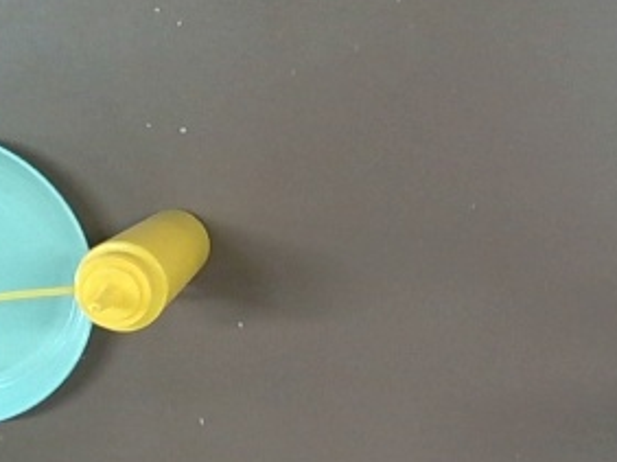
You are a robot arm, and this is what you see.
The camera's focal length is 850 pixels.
what is distance of the surface at 563,22 to the camera
Reply in plain English.
I'd estimate 0.542 metres.
Identify the one closer to the camera: the surface at 147,233 or the surface at 504,349. Reply in plain English.
Going with the surface at 147,233.
Estimate the distance between the camera and the surface at 95,121. Reply in plain English.
It's roughly 0.575 metres from the lens.
how far away is the surface at 55,31 from the camera in this shot
Reply in plain English.
Depth: 0.569 metres.
I'd like the distance from the camera to the surface at 241,318. Reply in plain English.
0.586 metres or so.
If I'm looking through this camera, how far away is the surface at 226,460? Reply in plain English.
The camera is 0.604 metres from the surface at 226,460.
distance from the surface at 226,460 to the surface at 504,349? Reply in plain English.
I get 0.212 metres.
